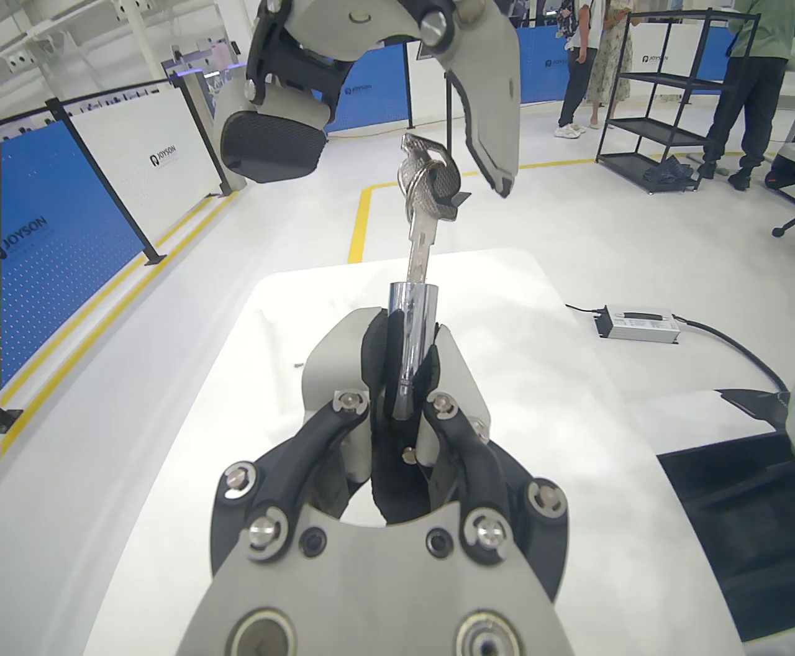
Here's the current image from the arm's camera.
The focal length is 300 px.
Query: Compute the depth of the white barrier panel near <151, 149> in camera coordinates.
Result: 238.7 cm
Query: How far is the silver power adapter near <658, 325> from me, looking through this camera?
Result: 111.7 cm
